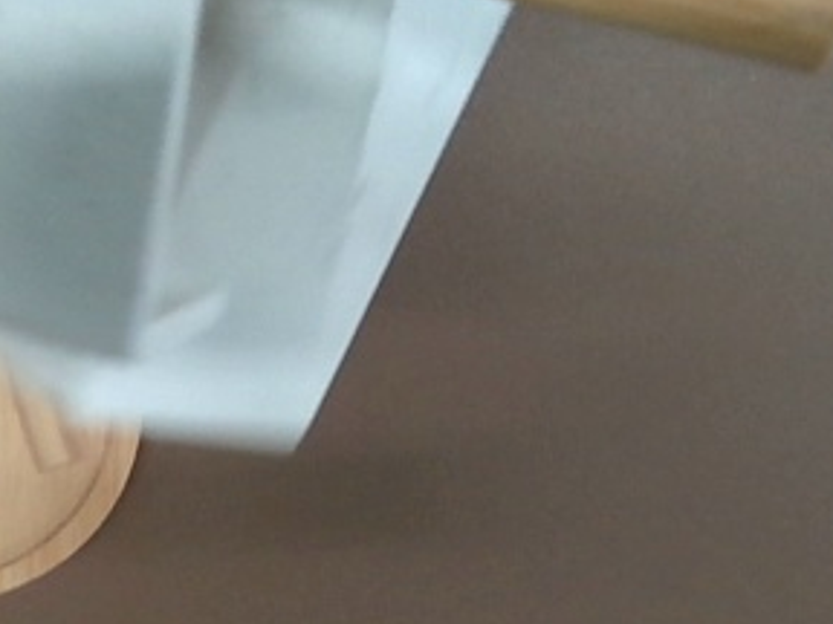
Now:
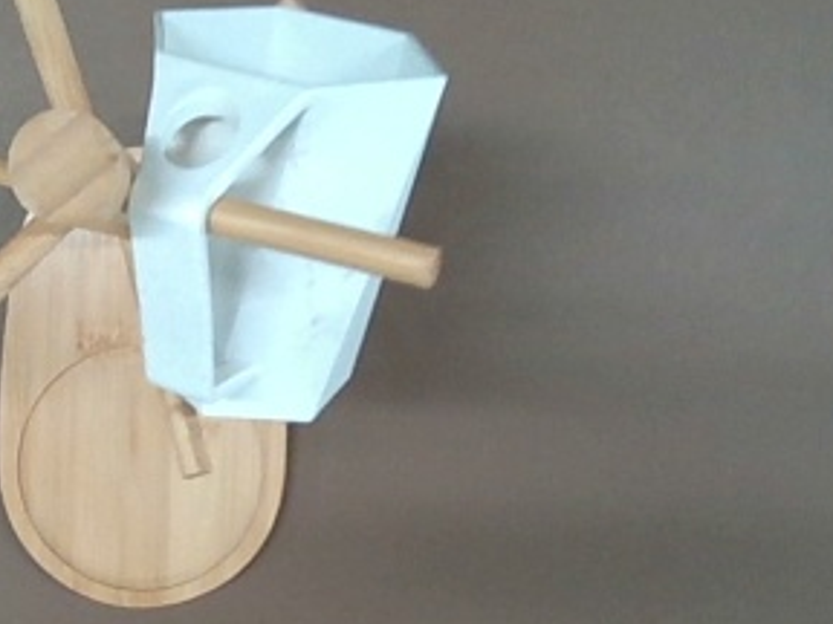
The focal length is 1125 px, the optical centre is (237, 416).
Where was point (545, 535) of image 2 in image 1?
[487, 468]
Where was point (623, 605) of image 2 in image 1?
[577, 549]
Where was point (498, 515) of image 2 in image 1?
[429, 444]
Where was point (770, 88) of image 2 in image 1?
out of view
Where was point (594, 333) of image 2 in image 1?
[556, 195]
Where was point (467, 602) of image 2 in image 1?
[387, 560]
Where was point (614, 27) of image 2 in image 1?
out of view
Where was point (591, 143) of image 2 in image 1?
out of view
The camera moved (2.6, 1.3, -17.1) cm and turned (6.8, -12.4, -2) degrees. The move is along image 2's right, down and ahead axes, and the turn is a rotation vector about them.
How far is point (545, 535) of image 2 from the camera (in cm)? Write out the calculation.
Same point in image 1: (487, 468)
Lens distortion: small
Without the rotation = (487, 468) rotated by (-6.8, 12.4, 2) degrees = (761, 627)
Shift in x = 761 - 545 = 216 px
Pixels from centre = 761 - 237 = 524 px
Depth = (focal length · move right - pixels from centre · move ahead) / shift = (1125 · 2.6 - 524 · (-17.1)) / 216 = (2925 - (-8960.4)) / 216 = 11885.4 / 216 = 55.0 cm
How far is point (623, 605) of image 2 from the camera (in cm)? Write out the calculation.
Same point in image 1: (577, 549)
Lens distortion: small
Without the rotation = (577, 549) rotated by (-6.8, 12.4, 2) degrees = (870, 726)
Shift in x = 870 - 623 = 247 px
Pixels from centre = 870 - 237 = 633 px
Depth = (focal length · move right - pixels from centre · move ahead) / shift = (1125 · 2.6 - 633 · (-17.1)) / 247 = (2925 - (-10824.3)) / 247 = 13749.3 / 247 = 55.7 cm
